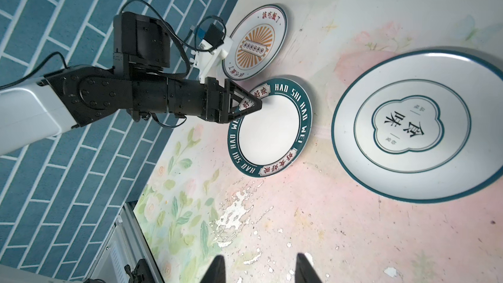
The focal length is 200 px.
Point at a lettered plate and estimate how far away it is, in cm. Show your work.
Position in the image: (268, 137)
Opposite edges: (243, 172), (299, 85)
Size in the image = √((299 − 243)² + (172 − 85)²) = 103 px
Actual size ≈ 18.1 cm
Distance = focal length × actual size / size in the image = 200 × 18.1 / 103 = 35.1 cm
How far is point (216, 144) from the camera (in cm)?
45.7
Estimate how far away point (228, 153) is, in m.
0.43
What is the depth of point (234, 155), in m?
0.40
